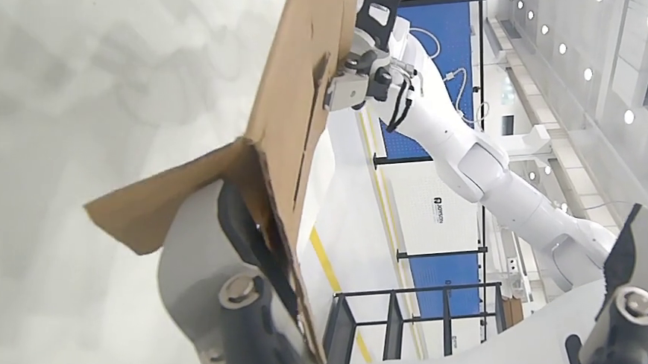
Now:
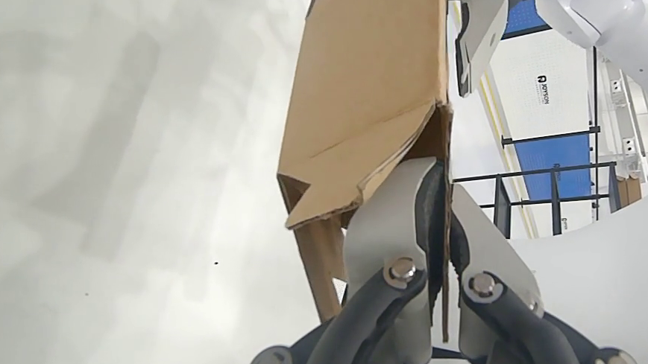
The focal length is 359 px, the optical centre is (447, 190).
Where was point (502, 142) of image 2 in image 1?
[397, 256]
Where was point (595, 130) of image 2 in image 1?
[483, 250]
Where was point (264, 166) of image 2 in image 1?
hidden
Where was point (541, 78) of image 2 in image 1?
[437, 200]
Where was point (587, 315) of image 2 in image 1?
out of view
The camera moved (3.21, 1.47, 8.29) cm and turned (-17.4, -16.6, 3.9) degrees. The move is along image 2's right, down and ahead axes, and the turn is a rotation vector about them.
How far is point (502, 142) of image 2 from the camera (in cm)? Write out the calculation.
Same point in image 1: (397, 256)
Lens distortion: small
Without the rotation = (397, 256) rotated by (17.4, 16.6, -3.9) degrees = (503, 145)
Disparity in y = 145 - 142 = 3 px, too small to triangulate
Estimated depth ~ 390.6 cm
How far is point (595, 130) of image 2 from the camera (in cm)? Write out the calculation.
Same point in image 1: (483, 250)
Lens distortion: small
Without the rotation = (483, 250) rotated by (17.4, 16.6, -3.9) degrees = (595, 133)
Disparity in y = 133 - 130 = 3 px, too small to triangulate
Estimated depth ~ 360.8 cm
